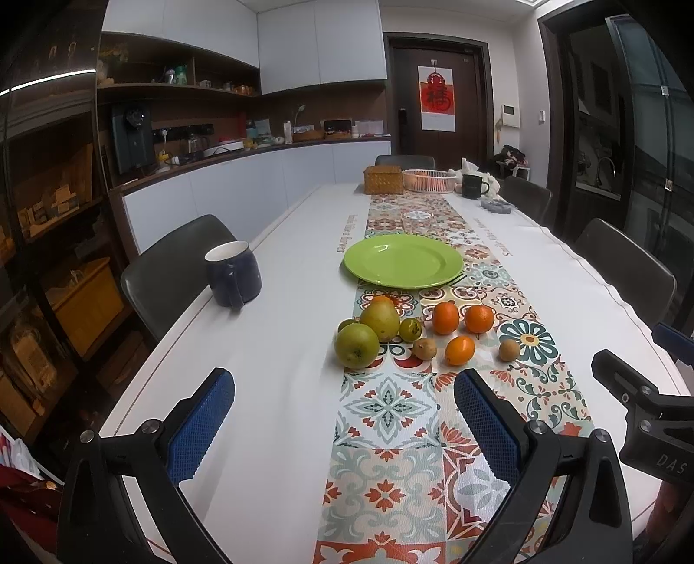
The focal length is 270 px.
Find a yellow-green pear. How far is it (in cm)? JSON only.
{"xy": [380, 319], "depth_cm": 30.2}
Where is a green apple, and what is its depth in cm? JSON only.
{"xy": [357, 345], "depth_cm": 27.2}
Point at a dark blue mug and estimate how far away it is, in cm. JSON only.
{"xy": [233, 273], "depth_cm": 36.9}
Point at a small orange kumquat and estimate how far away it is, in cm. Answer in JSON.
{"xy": [459, 351], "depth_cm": 26.8}
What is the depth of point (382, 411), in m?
0.24
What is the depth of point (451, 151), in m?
2.15
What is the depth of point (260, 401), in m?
0.26
